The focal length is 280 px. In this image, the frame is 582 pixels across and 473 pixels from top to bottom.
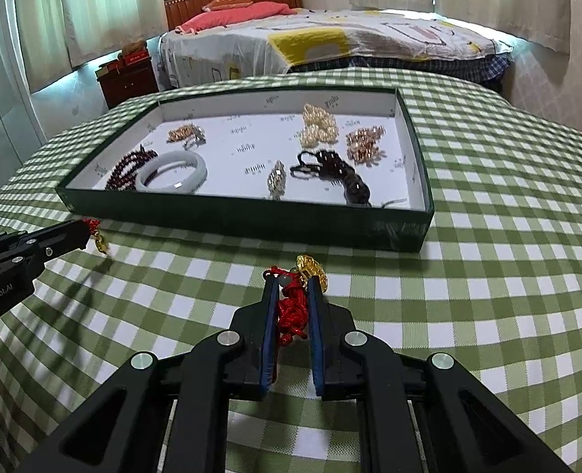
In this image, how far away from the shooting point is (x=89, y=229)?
15.8cm

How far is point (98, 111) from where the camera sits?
190.6 cm

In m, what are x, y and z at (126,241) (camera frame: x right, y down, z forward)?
(-0.130, 0.006, 0.195)

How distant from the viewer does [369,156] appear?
22.8 cm

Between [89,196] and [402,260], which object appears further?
[89,196]

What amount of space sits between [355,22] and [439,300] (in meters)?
1.047

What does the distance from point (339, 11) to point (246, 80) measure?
2.103 metres

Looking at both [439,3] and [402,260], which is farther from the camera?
[439,3]

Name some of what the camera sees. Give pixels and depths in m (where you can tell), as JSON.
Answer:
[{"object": "red cord charm", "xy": [292, 309]}, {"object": "tray", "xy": [248, 220], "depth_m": 0.170}, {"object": "tablecloth", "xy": [521, 309], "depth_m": 0.120}]

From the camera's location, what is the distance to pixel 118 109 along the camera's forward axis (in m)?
0.489

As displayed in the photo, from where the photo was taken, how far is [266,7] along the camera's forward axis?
1688 millimetres

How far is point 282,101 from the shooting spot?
0.310 m

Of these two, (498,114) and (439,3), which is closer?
(498,114)

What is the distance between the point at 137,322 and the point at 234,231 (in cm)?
8.7

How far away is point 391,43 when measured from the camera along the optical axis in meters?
0.645

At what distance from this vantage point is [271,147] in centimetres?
26.4

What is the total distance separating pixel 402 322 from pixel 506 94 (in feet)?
5.822

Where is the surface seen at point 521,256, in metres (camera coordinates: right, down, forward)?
(0.157, 0.017, 0.144)
